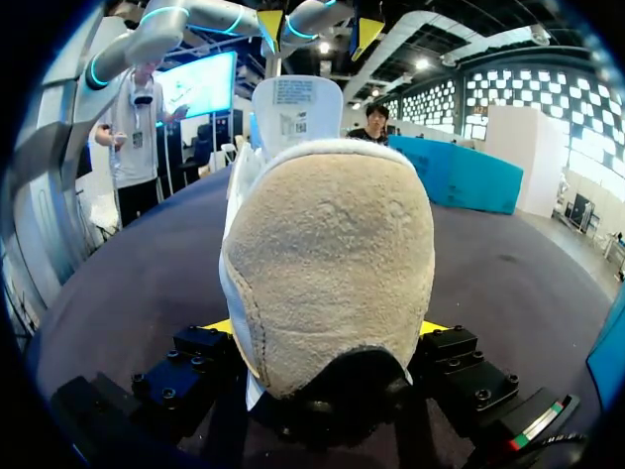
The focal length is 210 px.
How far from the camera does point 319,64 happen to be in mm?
5102

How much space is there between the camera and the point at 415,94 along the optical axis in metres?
5.21

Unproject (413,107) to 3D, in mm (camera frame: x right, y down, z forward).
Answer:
(3269, -4283, 5416)

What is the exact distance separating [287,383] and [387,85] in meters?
7.85

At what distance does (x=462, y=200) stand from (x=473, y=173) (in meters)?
0.07

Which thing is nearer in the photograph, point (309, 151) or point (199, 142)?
point (309, 151)

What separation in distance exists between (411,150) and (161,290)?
23.57 inches

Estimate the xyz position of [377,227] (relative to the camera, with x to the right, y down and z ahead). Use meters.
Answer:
(0.017, -0.002, 0.053)

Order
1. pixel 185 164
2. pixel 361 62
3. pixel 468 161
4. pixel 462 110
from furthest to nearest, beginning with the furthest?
pixel 361 62 > pixel 462 110 > pixel 185 164 > pixel 468 161

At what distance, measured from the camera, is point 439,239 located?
9.90 inches

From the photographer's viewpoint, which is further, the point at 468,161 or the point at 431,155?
the point at 431,155

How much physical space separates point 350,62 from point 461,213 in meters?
7.31

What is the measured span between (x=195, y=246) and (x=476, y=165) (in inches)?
21.06

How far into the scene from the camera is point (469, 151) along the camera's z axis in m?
0.32

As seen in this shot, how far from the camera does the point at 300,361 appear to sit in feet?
0.18

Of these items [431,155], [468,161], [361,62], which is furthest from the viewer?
[361,62]

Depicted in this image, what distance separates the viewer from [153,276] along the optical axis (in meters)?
0.17

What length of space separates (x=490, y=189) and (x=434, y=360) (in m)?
0.51

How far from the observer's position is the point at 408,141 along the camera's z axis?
19.57 inches

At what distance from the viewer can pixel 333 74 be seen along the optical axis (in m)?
5.41

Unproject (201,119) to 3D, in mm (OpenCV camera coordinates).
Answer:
(-1999, -2036, 2914)

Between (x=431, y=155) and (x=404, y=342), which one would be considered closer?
(x=404, y=342)

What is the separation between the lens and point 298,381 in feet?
0.17
